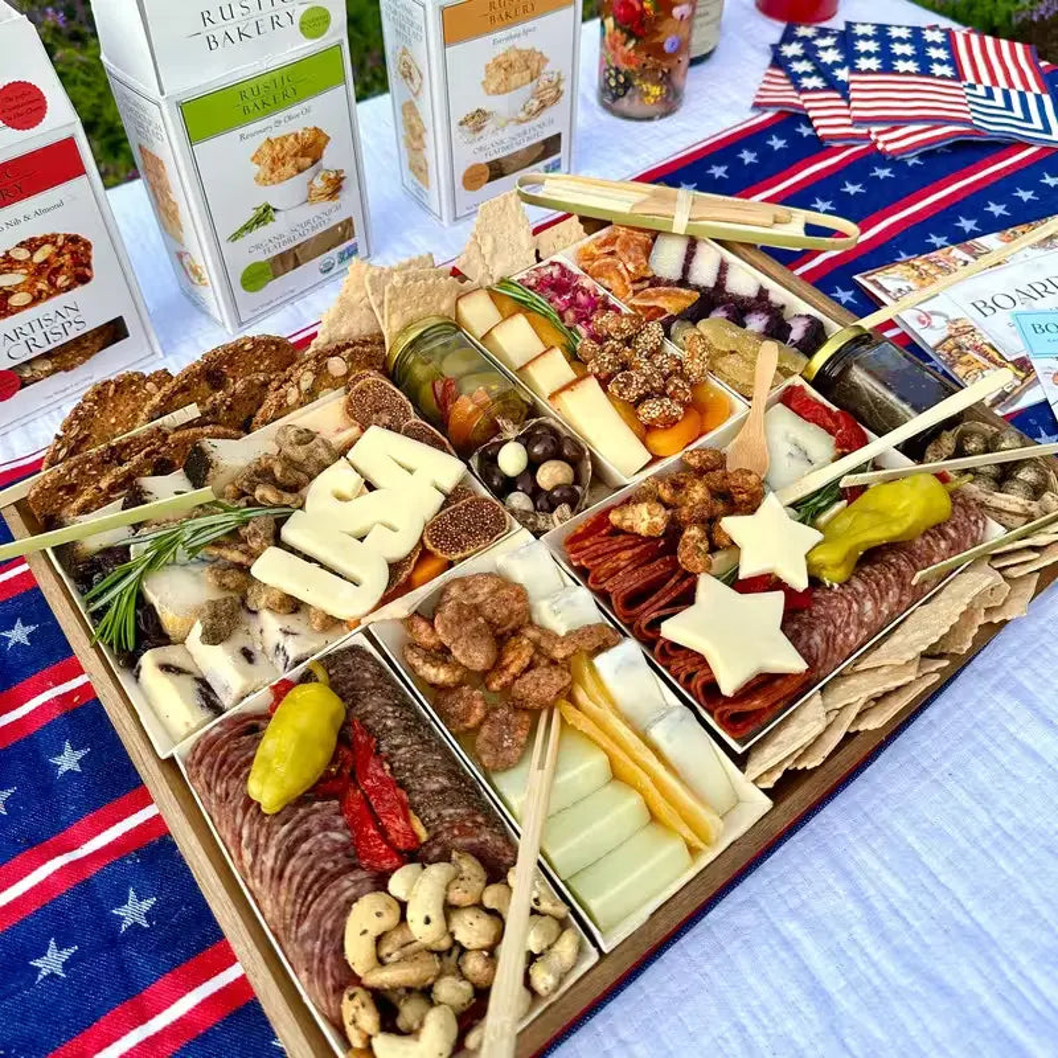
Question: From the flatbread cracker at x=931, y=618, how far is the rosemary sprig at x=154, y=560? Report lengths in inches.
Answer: 11.6 in or so.

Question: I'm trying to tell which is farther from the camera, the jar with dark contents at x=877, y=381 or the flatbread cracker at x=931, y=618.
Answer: The jar with dark contents, I'd say.

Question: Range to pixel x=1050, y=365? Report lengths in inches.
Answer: Maybe 24.0 in.

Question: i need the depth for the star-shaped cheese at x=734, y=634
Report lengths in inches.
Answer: 18.0 in or so.

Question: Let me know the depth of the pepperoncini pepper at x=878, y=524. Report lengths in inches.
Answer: It's about 19.2 in away.

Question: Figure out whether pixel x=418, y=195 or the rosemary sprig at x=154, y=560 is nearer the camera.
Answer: The nearer one is the rosemary sprig at x=154, y=560.

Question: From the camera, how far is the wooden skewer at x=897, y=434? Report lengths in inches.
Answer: The wooden skewer at x=897, y=434 sits about 20.3 in away.

